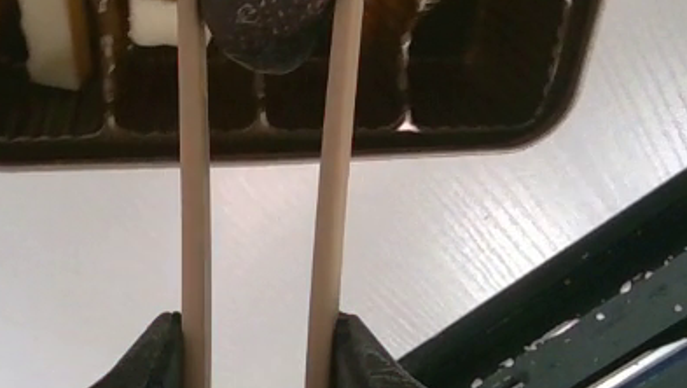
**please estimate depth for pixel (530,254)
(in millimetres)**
Around 333 millimetres

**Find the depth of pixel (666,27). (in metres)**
Around 0.289 metres

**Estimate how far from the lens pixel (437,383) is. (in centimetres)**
Around 36.5 centimetres

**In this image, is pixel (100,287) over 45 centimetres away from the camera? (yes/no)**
No

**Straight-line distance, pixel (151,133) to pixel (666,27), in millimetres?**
Around 194 millimetres

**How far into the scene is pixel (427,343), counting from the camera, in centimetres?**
Around 35.0 centimetres

